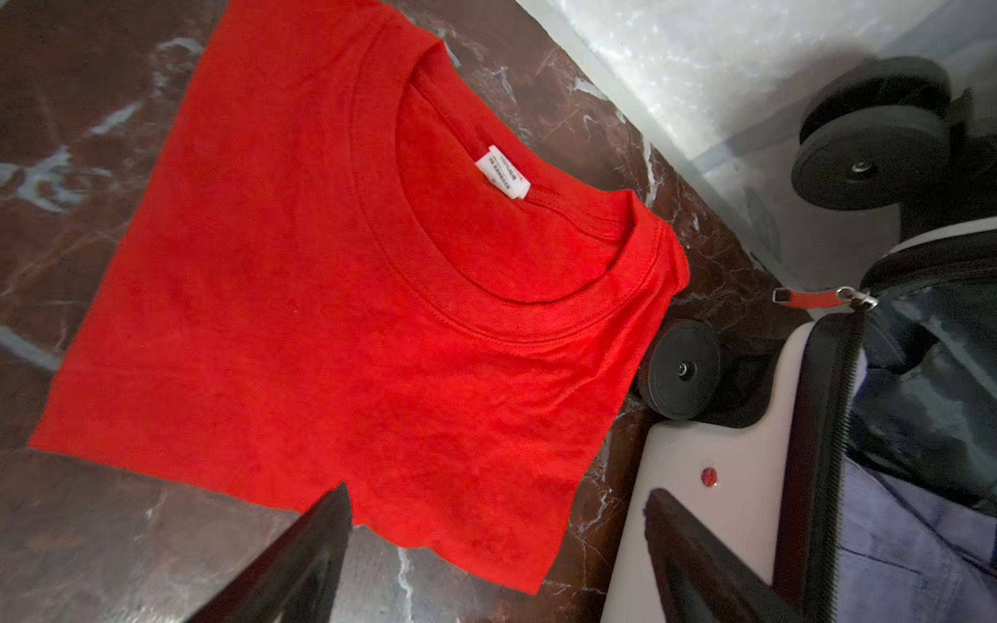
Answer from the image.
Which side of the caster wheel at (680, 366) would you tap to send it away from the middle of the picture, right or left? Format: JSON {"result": "left"}
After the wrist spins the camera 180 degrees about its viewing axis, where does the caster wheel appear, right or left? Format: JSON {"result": "left"}
